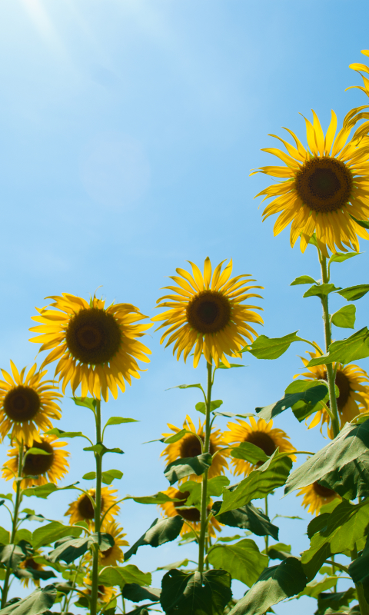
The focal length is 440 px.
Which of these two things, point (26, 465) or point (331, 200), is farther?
point (26, 465)

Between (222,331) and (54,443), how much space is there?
3.73m

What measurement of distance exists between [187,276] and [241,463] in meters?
2.99

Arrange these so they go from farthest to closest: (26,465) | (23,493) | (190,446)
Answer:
1. (26,465)
2. (190,446)
3. (23,493)

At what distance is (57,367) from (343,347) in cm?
338

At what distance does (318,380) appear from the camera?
9.92ft

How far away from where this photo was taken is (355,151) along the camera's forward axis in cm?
382

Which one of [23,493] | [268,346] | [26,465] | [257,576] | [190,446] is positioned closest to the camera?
[268,346]

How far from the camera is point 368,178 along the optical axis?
3941mm

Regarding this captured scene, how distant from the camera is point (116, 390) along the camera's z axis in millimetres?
4836

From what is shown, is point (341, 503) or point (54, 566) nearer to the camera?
point (341, 503)

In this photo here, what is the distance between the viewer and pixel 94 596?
3.48 meters

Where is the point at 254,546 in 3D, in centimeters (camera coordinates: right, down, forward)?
(57, 196, 366)

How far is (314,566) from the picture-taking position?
2461mm

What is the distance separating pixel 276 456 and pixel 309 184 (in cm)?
249

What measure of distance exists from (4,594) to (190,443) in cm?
267

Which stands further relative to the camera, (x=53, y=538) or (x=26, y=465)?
(x=26, y=465)

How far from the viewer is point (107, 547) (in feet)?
10.8

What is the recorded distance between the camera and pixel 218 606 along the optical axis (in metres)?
2.98

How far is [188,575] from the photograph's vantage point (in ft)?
11.0

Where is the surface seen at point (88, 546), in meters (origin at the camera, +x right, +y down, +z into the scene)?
(-0.71, 1.76, 3.28)

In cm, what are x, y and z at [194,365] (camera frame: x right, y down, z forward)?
(12, 65, 501)

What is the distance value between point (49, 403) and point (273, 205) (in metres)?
4.35
